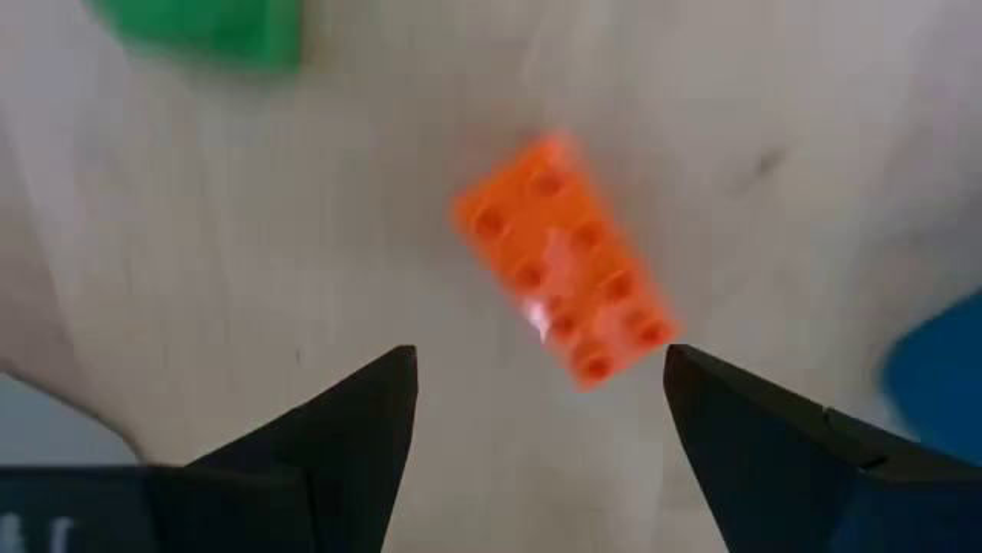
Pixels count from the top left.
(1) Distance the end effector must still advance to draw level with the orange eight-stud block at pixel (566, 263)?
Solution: 0.018 metres
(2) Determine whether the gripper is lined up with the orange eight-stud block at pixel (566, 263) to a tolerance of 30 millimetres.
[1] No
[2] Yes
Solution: [2] Yes
